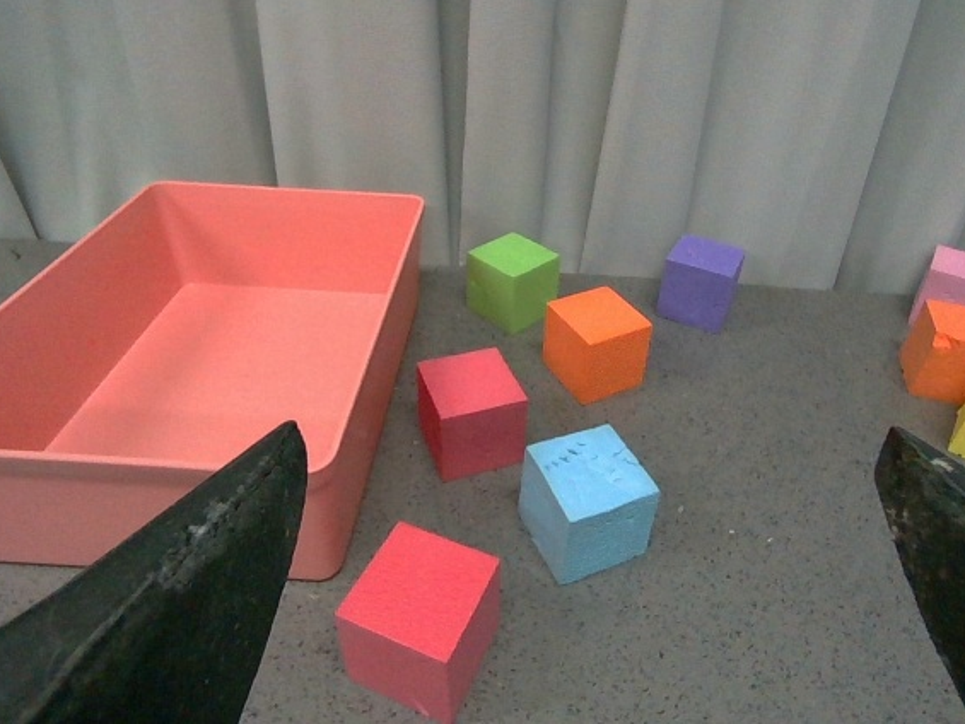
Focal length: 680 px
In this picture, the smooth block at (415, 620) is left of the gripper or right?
left
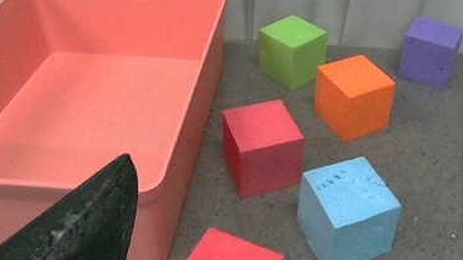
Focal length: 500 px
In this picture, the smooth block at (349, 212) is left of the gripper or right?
right
